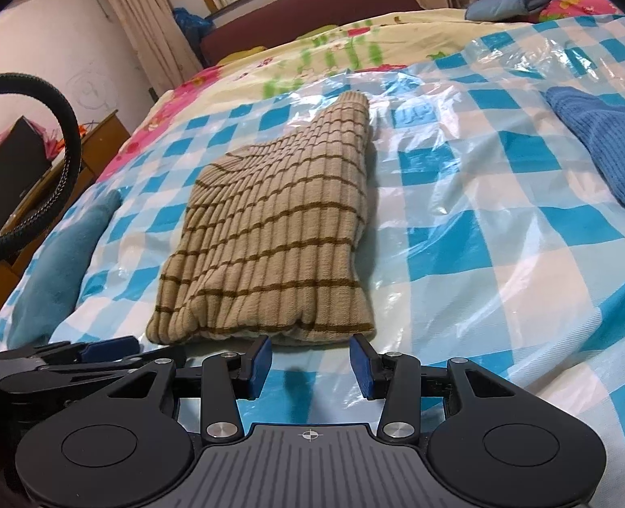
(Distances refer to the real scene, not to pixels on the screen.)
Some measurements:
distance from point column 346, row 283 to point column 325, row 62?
The distance is about 602 mm.
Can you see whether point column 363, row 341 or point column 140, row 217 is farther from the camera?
My answer is point column 140, row 217.
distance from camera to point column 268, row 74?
Around 676 mm.
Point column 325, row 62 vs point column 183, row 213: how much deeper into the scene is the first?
Close to 210 mm.
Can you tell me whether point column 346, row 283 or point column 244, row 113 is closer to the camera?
Point column 346, row 283.
